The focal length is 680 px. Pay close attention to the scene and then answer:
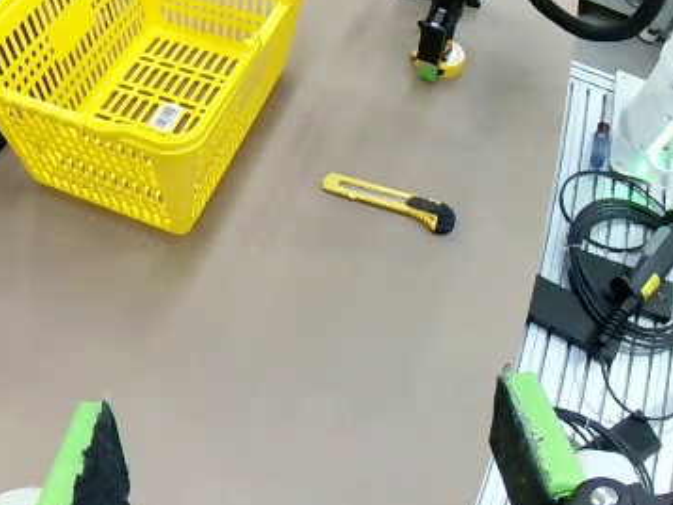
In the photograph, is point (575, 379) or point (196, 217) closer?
point (196, 217)

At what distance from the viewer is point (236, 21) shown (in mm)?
781

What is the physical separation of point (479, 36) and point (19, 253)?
0.650 metres

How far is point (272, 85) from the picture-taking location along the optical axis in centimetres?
79.0

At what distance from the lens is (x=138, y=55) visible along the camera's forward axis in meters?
0.788

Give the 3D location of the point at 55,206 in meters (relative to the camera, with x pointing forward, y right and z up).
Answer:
(0.668, -0.292, 0.045)

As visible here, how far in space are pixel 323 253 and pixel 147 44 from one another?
36.2 centimetres

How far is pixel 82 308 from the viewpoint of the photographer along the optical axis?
61.5cm

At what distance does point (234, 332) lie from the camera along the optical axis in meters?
0.623

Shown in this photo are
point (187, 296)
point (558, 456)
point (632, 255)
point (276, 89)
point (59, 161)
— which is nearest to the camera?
point (558, 456)

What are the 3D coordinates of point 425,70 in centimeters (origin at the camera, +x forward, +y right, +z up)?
(79.5, 10.9, 21.6)

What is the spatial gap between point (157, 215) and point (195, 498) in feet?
0.869

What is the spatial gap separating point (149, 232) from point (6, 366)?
19.6 centimetres

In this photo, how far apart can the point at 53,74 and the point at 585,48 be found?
6.991ft

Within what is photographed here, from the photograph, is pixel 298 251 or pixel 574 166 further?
pixel 574 166

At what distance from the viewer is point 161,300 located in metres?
0.631

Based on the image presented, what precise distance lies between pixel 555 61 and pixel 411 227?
368mm

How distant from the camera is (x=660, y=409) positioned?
2.559 feet

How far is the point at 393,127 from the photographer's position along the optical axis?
2.559ft

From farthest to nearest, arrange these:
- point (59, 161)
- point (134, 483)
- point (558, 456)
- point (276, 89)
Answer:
point (276, 89)
point (59, 161)
point (134, 483)
point (558, 456)

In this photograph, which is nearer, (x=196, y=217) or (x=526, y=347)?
(x=196, y=217)

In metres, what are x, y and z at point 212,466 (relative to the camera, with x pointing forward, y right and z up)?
(0.555, -0.102, -0.183)

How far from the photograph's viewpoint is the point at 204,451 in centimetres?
56.1
